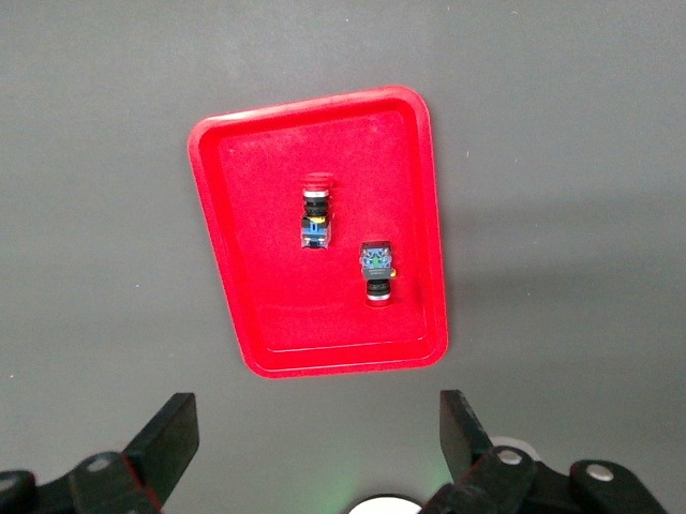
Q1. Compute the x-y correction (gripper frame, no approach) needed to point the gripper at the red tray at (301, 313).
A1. 49 mm to the left, 39 mm down

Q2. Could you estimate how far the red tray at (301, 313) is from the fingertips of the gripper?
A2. 383 mm

